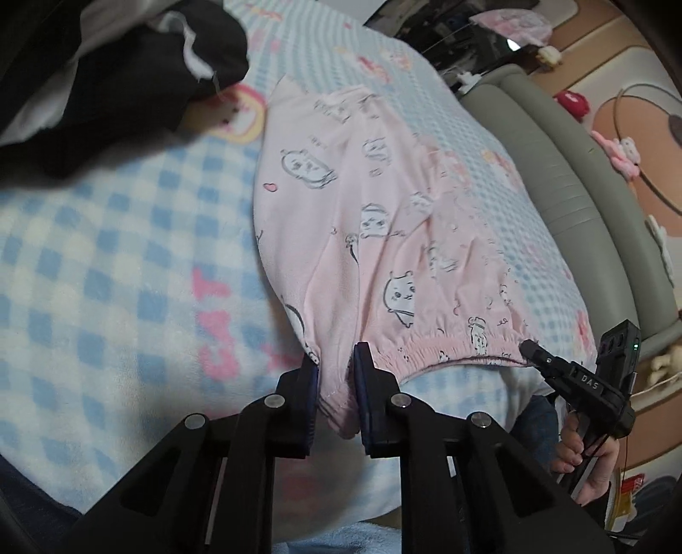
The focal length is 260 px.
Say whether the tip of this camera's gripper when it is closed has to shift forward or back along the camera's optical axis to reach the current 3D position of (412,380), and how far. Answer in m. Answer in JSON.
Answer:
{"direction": "forward", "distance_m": 0.050}

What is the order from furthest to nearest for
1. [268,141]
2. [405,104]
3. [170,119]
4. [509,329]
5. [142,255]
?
[405,104]
[509,329]
[268,141]
[170,119]
[142,255]

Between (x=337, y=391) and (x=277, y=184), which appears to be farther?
(x=277, y=184)

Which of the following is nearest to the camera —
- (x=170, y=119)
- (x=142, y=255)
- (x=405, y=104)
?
(x=142, y=255)

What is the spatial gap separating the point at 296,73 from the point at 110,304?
393 mm

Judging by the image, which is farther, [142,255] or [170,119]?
[170,119]

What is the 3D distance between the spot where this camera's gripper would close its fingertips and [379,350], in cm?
3.7

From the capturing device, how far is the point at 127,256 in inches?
3.96

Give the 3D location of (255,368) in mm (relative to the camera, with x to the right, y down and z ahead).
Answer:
(-40, 43, 125)

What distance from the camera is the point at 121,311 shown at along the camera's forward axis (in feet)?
0.295

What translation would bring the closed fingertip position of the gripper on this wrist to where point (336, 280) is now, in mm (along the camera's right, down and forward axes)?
(1, -37, 13)

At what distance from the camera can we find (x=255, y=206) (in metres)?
0.153

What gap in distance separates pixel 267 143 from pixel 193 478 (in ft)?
0.689

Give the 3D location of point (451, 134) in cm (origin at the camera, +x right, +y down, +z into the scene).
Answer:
(32.7, -42.0, 60.2)

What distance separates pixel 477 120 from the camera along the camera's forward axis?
0.976m

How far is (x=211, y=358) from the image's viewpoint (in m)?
0.113

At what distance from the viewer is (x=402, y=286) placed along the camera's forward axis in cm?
18.9

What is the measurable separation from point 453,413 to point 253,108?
335mm

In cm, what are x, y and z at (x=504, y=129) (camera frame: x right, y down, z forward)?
(77.3, -70.3, 86.2)

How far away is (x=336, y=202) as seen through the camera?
7.02 inches

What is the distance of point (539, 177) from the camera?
28.49 inches

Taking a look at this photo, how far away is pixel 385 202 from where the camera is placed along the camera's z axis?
21.9cm

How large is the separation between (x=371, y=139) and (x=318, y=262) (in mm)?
184

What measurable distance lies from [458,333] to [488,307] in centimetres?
7.1

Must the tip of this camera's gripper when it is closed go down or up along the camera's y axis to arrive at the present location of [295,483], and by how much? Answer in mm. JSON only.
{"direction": "down", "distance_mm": 71}

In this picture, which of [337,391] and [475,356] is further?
[475,356]

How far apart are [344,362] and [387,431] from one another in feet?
0.167
